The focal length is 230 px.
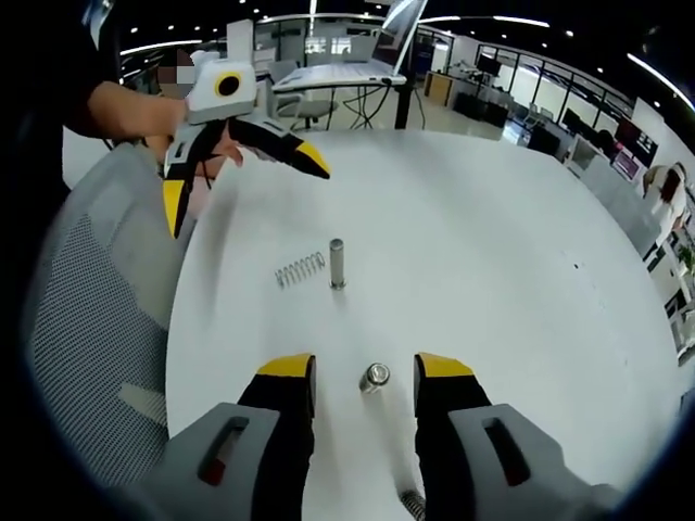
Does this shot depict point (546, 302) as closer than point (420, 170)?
Yes

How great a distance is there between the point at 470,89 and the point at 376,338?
5348 millimetres

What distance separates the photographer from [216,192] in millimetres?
326

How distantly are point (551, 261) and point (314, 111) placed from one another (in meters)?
2.024

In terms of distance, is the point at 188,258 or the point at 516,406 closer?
the point at 516,406

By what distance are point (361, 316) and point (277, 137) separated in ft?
0.644

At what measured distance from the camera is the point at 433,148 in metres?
0.477

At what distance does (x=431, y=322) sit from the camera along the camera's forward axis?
0.207 m

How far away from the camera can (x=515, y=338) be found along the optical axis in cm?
19.4

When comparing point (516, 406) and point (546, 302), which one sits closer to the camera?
point (516, 406)

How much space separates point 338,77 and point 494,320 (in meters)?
0.482

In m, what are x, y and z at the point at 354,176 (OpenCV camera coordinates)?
(-0.004, -0.133, 0.363)

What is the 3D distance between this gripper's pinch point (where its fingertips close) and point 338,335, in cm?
7.2

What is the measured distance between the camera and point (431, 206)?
324mm

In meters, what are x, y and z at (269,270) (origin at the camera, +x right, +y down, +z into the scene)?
(-0.094, 0.015, 0.234)

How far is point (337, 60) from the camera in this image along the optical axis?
3314 mm

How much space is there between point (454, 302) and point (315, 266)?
152 mm

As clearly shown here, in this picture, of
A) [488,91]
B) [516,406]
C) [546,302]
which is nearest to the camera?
[516,406]

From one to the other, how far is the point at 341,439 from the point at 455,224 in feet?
0.960

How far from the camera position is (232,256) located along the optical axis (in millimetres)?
243

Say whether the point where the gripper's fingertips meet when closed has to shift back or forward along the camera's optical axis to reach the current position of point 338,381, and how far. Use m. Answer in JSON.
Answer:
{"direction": "forward", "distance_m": 0.042}

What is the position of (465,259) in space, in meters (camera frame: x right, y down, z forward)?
(0.132, 0.004, 0.260)

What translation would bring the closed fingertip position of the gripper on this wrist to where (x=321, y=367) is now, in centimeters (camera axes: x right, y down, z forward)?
(-3.3, 3.1, 5.0)

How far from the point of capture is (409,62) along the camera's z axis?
0.431 metres

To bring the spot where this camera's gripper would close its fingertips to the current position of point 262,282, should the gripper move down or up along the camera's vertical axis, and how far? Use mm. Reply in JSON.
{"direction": "up", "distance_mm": 35}

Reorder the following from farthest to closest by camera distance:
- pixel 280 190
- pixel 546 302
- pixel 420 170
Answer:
pixel 420 170 > pixel 280 190 > pixel 546 302

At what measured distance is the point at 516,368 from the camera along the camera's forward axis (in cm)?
17.2
